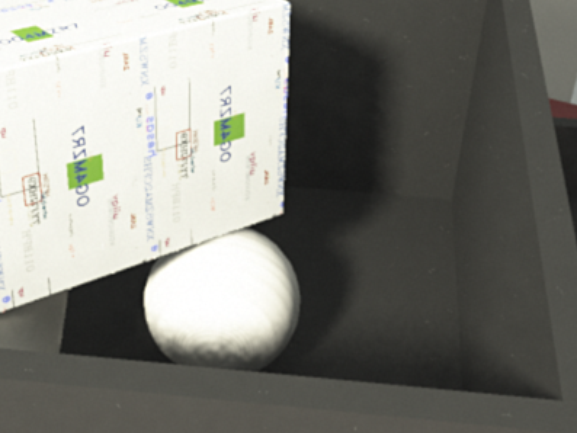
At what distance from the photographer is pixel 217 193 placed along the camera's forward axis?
379mm

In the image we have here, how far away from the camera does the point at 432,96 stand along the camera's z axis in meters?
0.484

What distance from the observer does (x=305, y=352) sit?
1.409 ft

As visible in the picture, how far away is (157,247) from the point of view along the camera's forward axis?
0.372 m

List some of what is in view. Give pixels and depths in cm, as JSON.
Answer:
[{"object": "ball", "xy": [223, 302], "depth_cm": 38.0}, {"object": "box", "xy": [55, 132], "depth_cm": 32.9}]

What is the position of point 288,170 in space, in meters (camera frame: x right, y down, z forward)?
(0.000, -0.021, 0.512)

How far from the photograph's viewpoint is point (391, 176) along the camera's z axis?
1.673 ft

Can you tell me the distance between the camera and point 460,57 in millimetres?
473

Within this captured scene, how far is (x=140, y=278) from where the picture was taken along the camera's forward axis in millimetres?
460

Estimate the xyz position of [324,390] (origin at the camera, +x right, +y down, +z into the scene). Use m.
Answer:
(0.008, 0.039, 0.251)

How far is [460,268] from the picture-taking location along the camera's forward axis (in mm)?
461
